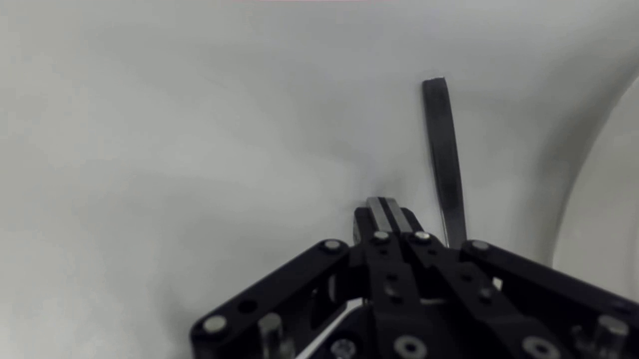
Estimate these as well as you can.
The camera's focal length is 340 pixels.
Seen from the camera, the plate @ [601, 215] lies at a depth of 143 mm.
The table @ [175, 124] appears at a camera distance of 166 mm.
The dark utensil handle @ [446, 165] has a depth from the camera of 161 mm.
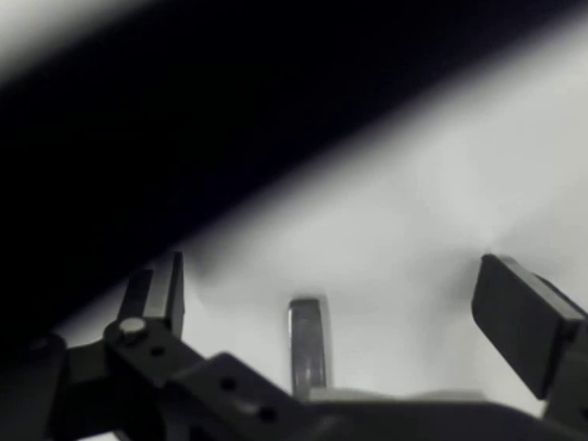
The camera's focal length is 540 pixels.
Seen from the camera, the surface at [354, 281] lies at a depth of 166 mm.
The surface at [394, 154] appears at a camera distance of 152 mm.
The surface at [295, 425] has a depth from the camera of 81 mm.
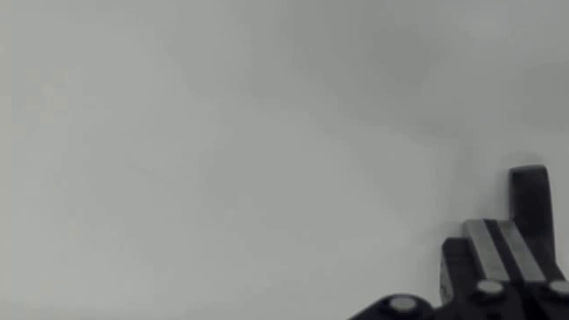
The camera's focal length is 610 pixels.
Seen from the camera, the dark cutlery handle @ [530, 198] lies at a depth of 152 mm.
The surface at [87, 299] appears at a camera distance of 184 mm.
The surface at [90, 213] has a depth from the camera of 176 mm.
